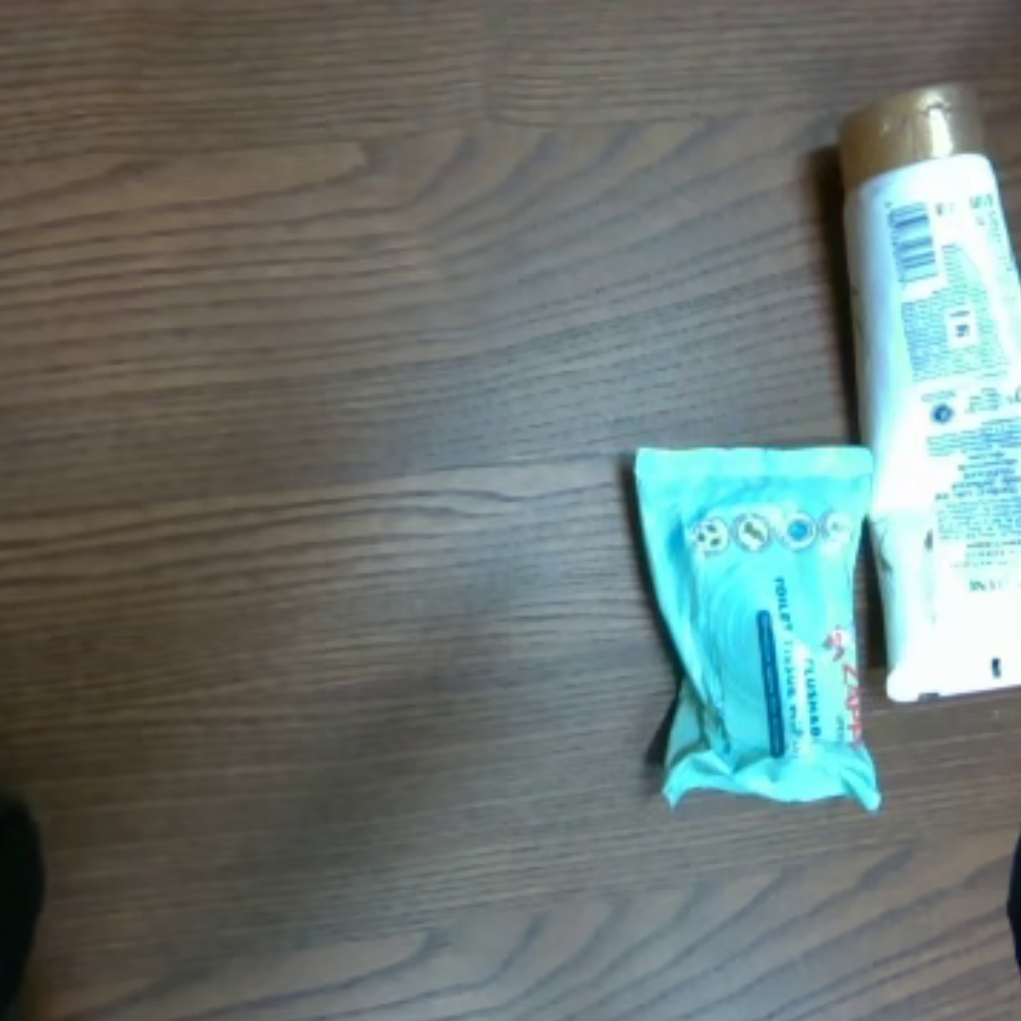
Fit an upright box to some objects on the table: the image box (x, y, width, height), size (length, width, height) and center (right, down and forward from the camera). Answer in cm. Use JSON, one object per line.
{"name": "turquoise tissue packet", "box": [636, 448, 245, 362], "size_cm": [12.2, 8.0, 3.0], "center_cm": [8.7, 4.0, 33.1]}

